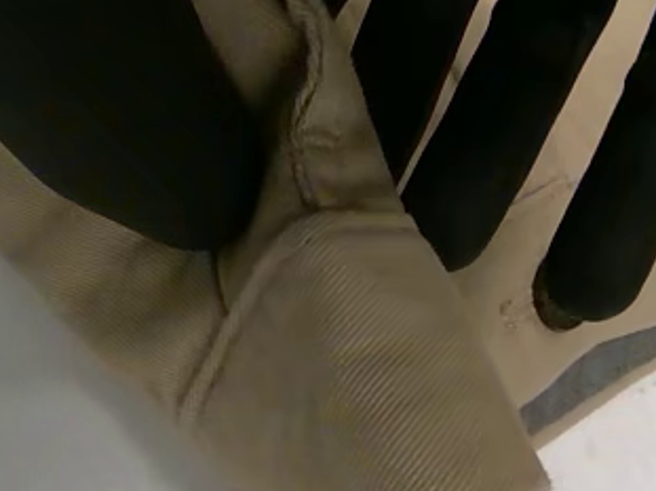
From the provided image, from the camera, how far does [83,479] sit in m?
0.14

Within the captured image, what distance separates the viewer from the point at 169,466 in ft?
0.47

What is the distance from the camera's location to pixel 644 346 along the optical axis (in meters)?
0.22

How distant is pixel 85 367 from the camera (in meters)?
0.14

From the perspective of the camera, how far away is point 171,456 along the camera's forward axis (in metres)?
0.14

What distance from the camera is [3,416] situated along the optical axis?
0.13 meters

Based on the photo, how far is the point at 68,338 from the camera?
142mm
